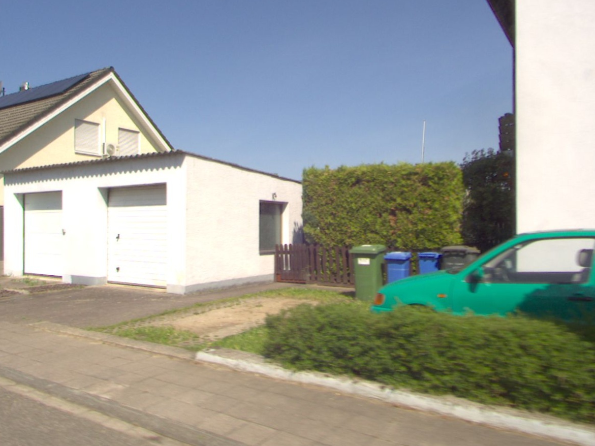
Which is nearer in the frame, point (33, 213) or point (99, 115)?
point (33, 213)

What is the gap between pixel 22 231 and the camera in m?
13.9

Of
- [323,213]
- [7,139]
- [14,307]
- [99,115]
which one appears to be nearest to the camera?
[14,307]

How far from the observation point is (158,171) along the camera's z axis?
1062 centimetres

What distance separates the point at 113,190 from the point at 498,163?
9.95m

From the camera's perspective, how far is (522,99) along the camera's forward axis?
9.48 metres

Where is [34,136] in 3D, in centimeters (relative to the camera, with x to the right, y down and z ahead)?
(-939, -297, 1729)

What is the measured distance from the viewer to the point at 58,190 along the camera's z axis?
41.5ft

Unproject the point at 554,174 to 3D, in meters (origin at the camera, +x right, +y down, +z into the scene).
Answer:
(4.58, -0.83, 9.21)

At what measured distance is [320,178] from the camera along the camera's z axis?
12.2 m

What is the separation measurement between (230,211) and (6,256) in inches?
289

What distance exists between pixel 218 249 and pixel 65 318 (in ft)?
12.7

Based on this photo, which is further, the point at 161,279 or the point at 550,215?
the point at 161,279

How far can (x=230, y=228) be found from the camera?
11.5 metres

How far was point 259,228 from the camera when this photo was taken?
12417mm

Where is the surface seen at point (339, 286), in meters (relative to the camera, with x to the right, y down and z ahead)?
(0.99, 1.47, 12.13)

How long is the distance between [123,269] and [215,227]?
8.56 ft

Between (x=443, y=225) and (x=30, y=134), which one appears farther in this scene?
(x=30, y=134)

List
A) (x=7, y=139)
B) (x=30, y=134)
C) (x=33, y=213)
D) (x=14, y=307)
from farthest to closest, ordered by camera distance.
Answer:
(x=30, y=134)
(x=7, y=139)
(x=33, y=213)
(x=14, y=307)

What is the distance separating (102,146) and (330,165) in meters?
11.5

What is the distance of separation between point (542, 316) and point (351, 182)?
23.7ft

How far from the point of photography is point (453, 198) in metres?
10.8

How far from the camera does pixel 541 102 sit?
931 cm
